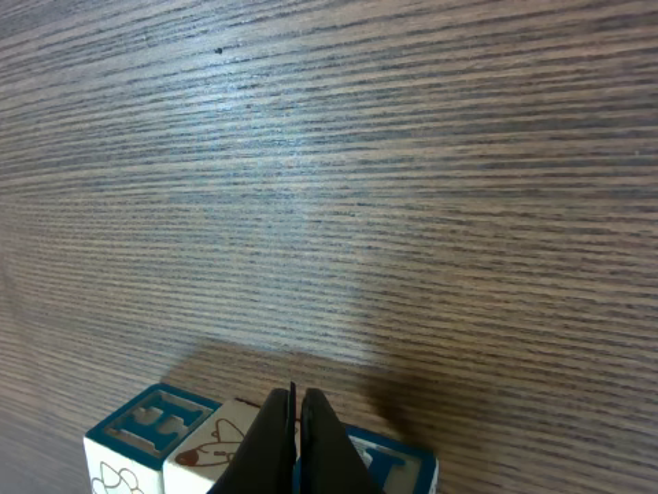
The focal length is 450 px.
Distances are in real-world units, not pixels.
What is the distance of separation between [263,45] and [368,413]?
0.092m

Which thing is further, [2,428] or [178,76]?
[2,428]

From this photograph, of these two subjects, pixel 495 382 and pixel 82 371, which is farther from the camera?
pixel 82 371

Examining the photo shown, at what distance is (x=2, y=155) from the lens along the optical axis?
148mm

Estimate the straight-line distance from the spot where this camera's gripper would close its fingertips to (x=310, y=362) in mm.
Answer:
22

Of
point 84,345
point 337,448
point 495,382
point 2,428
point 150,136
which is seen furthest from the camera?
point 2,428

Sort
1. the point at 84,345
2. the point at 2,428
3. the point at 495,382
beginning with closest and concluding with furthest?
the point at 495,382 < the point at 84,345 < the point at 2,428

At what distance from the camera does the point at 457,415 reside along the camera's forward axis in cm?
10.3

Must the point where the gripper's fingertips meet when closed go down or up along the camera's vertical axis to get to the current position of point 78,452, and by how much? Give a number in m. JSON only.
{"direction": "down", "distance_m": 0.051}

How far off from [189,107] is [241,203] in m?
0.028

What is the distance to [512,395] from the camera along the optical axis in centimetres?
9.7

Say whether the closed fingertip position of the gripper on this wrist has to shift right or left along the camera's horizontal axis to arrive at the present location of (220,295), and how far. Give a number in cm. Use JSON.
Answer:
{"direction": "left", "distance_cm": 2.4}

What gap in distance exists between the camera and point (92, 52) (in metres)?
0.119

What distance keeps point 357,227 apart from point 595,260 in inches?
1.81

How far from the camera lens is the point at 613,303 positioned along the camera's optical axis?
8.5 cm

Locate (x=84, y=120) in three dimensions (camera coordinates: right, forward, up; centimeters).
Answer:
(-7.3, 12.7, 3.8)

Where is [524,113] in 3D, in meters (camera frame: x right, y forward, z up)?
(0.035, 0.082, 0.024)

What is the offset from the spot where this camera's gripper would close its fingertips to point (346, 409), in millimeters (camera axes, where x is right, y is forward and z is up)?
(11, 21, -7)

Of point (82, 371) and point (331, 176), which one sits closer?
point (331, 176)

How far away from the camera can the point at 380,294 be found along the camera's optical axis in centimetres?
10.3

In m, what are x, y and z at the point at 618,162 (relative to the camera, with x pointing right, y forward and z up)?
(0.049, 0.079, 0.014)

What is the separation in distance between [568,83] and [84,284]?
5.85 inches

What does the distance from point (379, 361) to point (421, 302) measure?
1.9 cm

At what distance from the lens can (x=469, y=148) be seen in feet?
0.287

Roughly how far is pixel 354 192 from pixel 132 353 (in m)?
0.098

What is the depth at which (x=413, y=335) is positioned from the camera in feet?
0.336

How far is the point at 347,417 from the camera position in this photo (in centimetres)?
11.6
